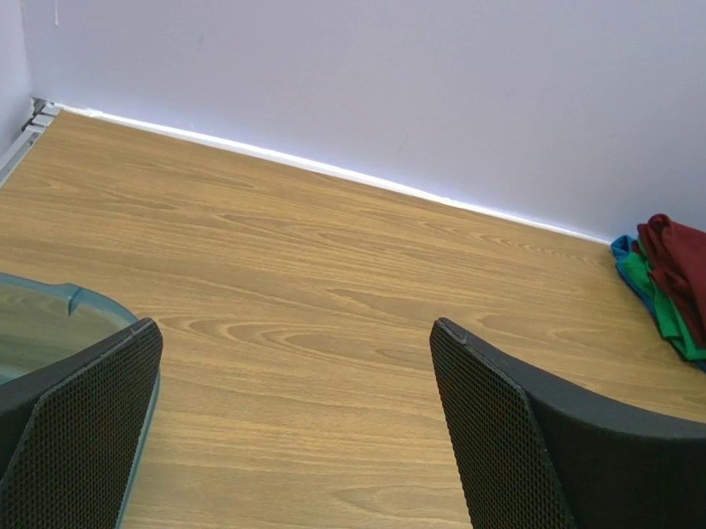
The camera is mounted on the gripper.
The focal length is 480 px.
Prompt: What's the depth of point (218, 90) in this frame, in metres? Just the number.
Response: 0.629

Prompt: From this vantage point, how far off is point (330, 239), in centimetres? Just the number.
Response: 59.8

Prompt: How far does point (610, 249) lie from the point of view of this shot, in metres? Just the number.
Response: 0.835

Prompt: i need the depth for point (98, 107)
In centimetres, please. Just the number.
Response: 63.0

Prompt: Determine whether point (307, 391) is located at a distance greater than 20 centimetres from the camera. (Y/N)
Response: Y

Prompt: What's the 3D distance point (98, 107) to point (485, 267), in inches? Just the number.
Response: 22.7

